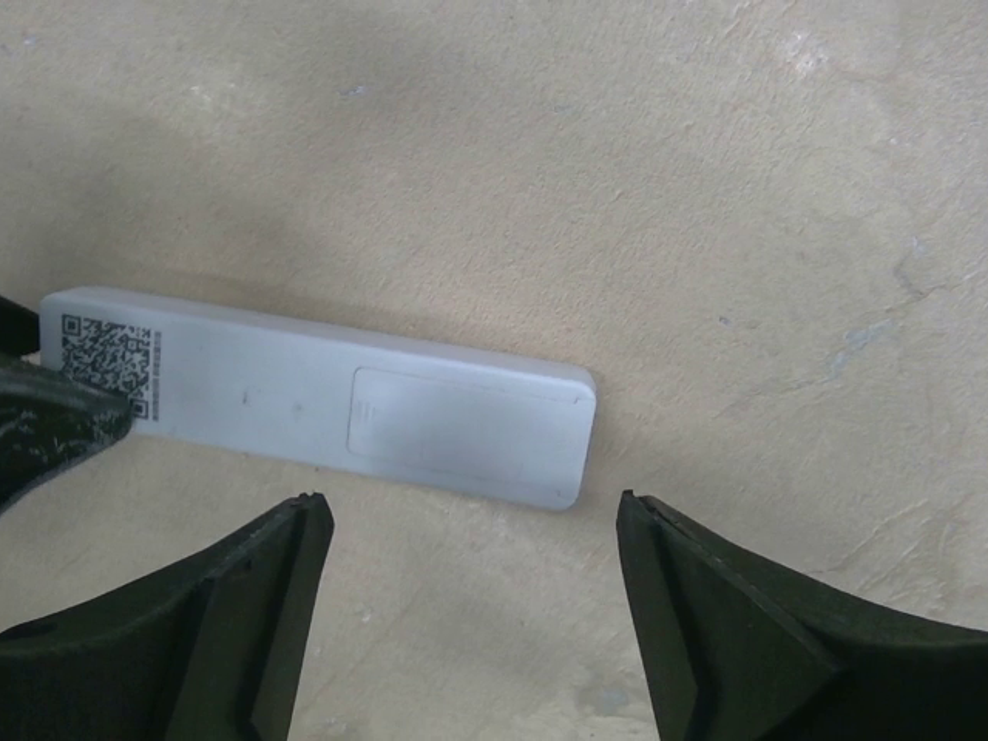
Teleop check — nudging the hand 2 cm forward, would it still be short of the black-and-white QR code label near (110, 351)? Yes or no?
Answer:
yes
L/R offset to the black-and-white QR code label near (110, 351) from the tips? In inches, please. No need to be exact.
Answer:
Around 4 in left.
